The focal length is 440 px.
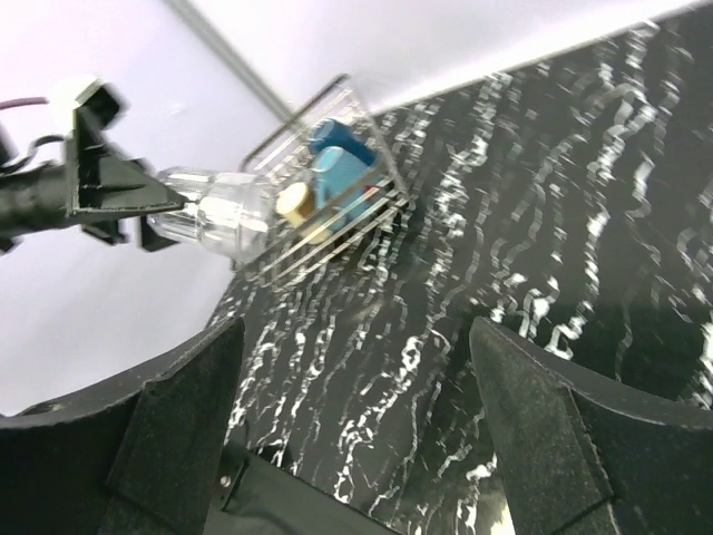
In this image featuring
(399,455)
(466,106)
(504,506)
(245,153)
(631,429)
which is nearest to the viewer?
(631,429)

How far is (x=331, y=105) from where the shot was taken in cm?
98.0

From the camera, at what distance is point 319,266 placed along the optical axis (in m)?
0.755

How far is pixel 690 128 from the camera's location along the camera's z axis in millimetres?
461

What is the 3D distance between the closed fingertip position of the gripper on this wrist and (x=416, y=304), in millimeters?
425

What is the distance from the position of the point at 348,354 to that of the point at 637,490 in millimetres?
540

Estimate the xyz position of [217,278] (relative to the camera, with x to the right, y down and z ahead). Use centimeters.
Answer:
(-32.3, 1.3, 98.5)

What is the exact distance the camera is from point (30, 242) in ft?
2.452

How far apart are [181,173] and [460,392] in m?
0.349

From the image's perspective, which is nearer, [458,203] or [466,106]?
[458,203]

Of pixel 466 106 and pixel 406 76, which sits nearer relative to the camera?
pixel 466 106

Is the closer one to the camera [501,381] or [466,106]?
[501,381]

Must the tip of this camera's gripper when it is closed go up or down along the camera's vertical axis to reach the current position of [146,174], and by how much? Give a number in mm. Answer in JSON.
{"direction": "up", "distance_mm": 103}

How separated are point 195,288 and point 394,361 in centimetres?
58.5

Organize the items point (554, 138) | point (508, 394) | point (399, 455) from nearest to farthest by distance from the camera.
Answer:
point (508, 394) < point (399, 455) < point (554, 138)

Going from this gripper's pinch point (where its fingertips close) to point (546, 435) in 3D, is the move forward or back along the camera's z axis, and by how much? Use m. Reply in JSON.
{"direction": "back", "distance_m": 0.058}

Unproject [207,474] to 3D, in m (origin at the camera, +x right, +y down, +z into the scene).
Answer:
(-0.040, 0.053, 0.114)

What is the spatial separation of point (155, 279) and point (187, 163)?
25.8cm

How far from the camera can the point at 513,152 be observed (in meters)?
0.612

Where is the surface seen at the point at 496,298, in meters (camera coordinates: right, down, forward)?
(0.154, 0.029, 0.497)

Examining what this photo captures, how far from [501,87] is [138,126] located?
69.3cm

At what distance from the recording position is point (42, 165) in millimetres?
394

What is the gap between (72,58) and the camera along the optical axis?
785 mm

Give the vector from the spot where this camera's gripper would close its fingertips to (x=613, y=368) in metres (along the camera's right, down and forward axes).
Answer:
(0.223, 0.065, 0.230)

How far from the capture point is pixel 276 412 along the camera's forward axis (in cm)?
61.8

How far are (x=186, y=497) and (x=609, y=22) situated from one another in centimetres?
78.3

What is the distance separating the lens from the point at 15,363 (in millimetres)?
736
